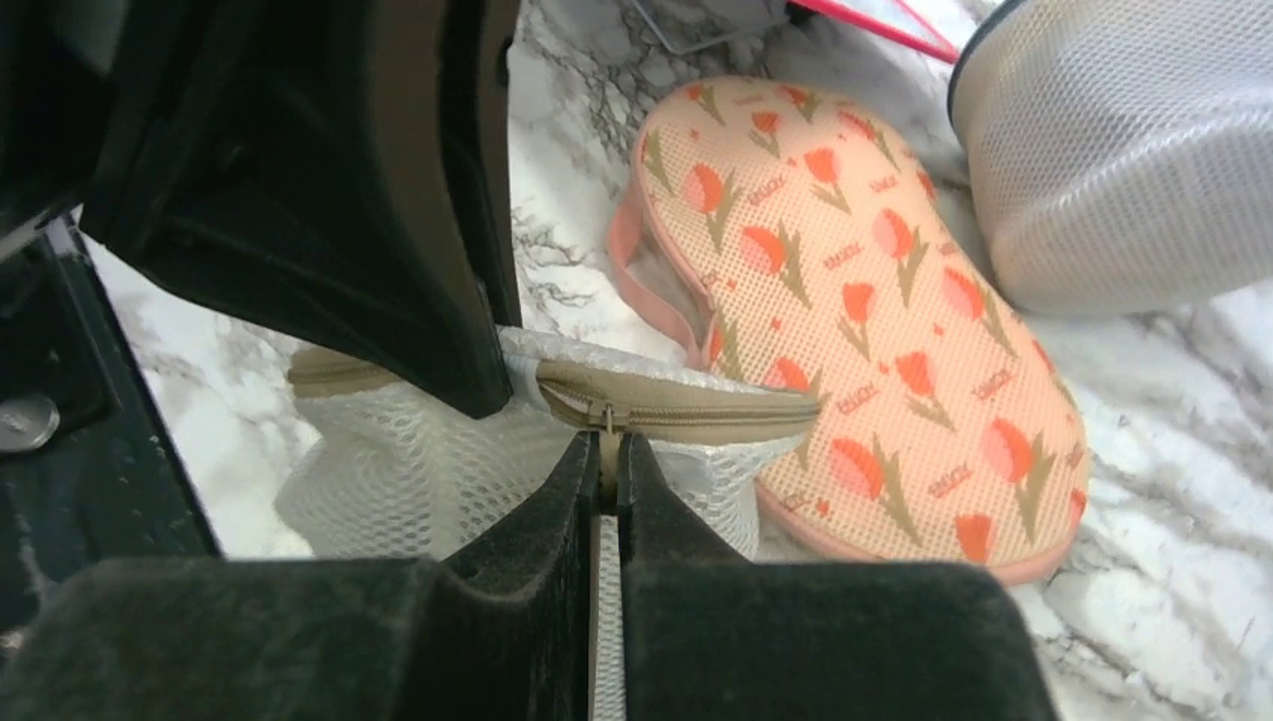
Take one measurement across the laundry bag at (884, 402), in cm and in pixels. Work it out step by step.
Actual size ≈ 29.4 cm
Opposite edges: (679, 90), (1003, 581)
Size in the image = √((1003 - 679)² + (581 - 90)²) = 588 px
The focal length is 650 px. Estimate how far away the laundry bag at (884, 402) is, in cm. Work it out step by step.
Depth = focal length · actual size / size in the image = 650 · 29.4 / 588 = 32.5 cm
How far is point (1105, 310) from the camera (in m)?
0.351
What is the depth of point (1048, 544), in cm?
27.2
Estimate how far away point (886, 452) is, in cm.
28.8
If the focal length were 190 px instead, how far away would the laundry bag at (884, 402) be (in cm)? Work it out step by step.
Depth = focal length · actual size / size in the image = 190 · 29.4 / 588 = 9.5 cm
